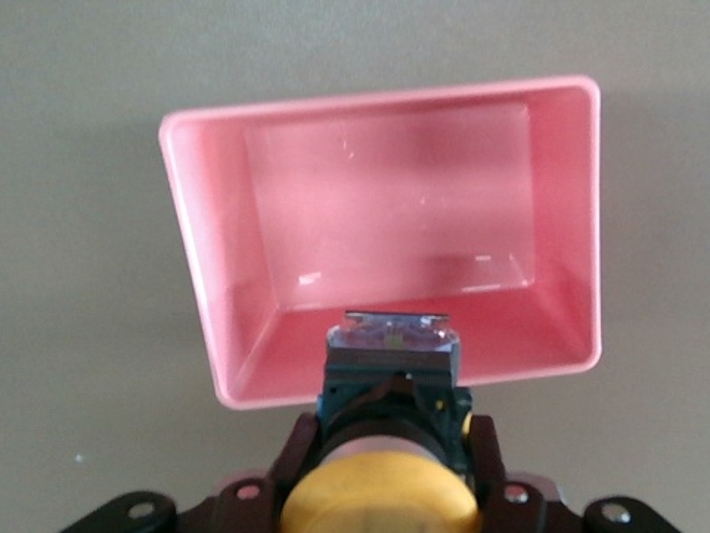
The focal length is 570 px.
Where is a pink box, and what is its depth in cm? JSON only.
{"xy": [428, 201], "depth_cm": 26.9}
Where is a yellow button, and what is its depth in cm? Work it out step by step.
Location: (383, 520)
Opposite edges: (281, 522), (477, 522)
Size in the image = 477 - 281 = 196 px
True size ≈ 3.6 cm
Distance = focal length × true size / size in the image = 570 × 3.6 / 196 = 10.5 cm
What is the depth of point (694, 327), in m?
0.299
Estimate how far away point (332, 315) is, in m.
0.277
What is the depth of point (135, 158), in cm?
25.4
